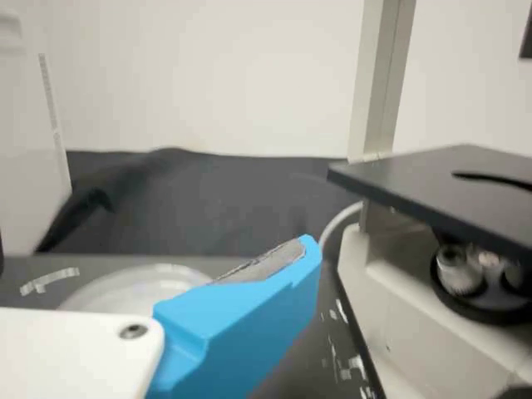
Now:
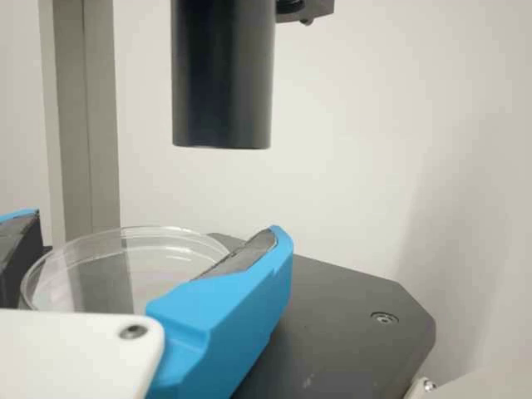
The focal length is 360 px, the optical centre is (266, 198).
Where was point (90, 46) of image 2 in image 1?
[399, 28]
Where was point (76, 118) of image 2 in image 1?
[379, 83]
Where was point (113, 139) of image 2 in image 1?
[395, 101]
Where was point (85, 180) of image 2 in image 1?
[372, 131]
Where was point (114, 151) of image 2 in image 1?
[393, 111]
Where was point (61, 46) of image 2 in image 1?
[384, 29]
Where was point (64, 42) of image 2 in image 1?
[386, 26]
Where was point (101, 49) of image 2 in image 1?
[405, 30]
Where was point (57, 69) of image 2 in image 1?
[378, 46]
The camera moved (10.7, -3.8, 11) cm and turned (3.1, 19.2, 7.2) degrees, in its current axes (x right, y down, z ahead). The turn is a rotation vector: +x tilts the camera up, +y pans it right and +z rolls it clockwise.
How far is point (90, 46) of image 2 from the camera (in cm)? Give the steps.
Match in image 1: (399, 28)
Lens distortion: small
Without the rotation = (399, 28) rotated by (-3.1, -19.2, -7.2) degrees = (252, 53)
Disparity in x = 252 - 90 = 162 px
Pixels from centre = 252 - 266 = -14 px
Depth = (focal length * move right - pixels from centre * move ahead) / disparity = (360 * 10.7 - (-14) * 11) / 162 = (3852 - (-154)) / 162 = 4006 / 162 = 24.7 cm
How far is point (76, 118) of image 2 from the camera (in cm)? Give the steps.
Match in image 1: (379, 83)
Lens distortion: small
Without the rotation = (379, 83) rotated by (-3.1, -19.2, -7.2) degrees = (241, 103)
Disparity in x = 241 - 76 = 165 px
Pixels from centre = 241 - 266 = -25 px
Depth = (focal length * move right - pixels from centre * move ahead) / disparity = (360 * 10.7 - (-25) * 11) / 165 = (3852 - (-275)) / 165 = 4127 / 165 = 25.0 cm
